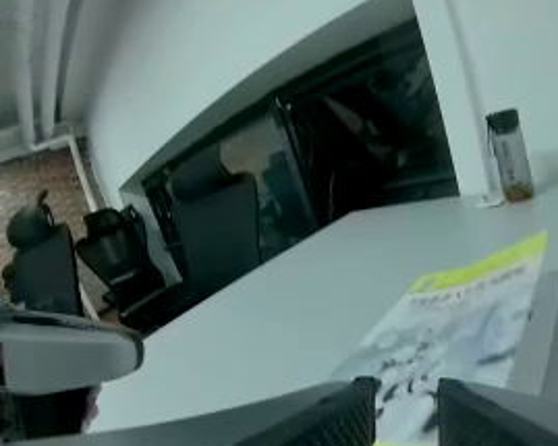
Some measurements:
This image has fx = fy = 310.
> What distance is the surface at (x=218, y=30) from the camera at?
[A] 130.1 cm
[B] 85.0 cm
A
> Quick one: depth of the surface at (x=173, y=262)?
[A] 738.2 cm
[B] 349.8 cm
B
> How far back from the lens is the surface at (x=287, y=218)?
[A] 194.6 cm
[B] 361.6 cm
A
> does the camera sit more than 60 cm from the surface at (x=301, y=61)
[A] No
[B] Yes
B
